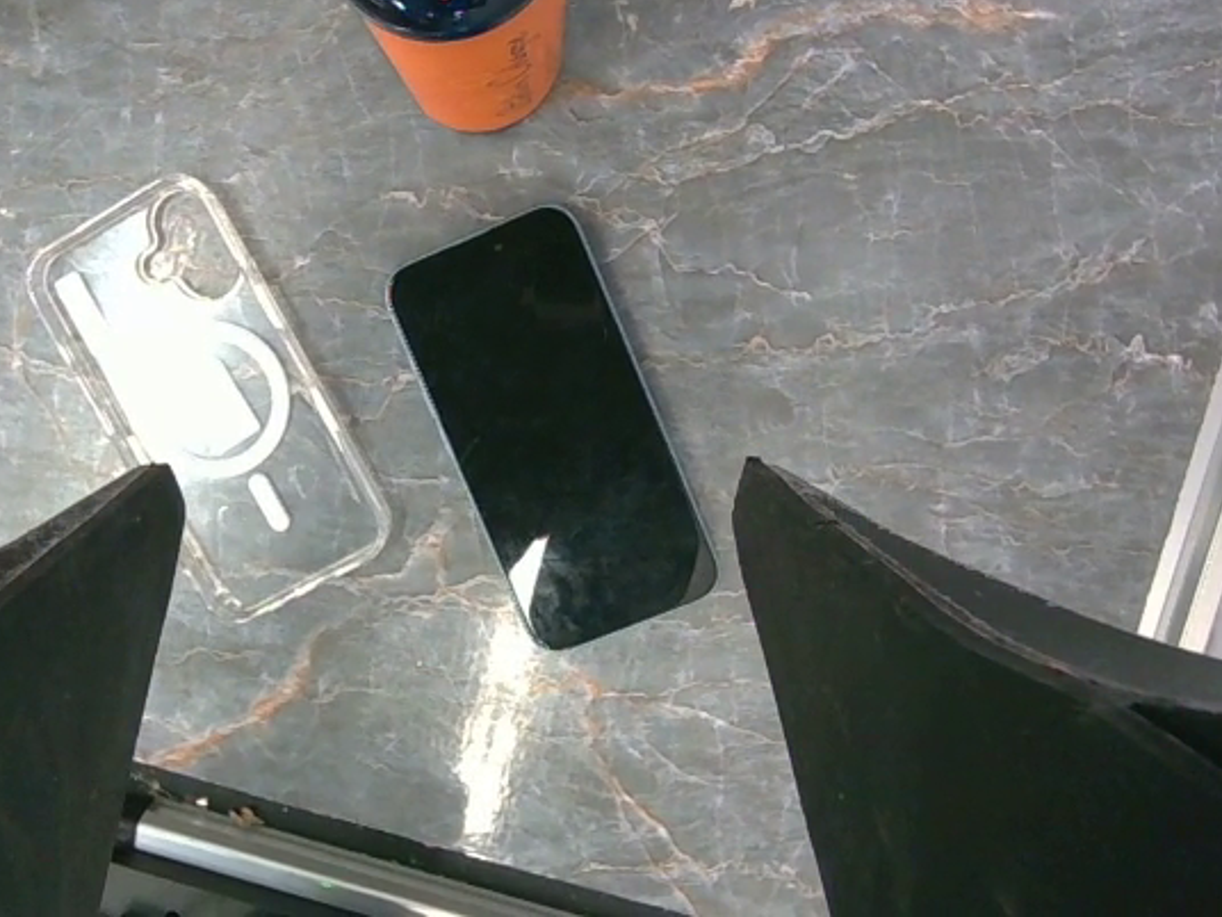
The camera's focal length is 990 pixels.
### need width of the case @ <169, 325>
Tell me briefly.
Roughly 0.076 m.

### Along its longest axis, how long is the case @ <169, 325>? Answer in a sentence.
It comes to about 0.153 m.

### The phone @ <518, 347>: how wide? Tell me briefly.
Somewhere near 0.070 m.

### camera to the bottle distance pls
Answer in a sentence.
I'd say 0.208 m.

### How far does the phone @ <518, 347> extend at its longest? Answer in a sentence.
I'd guess 0.144 m.

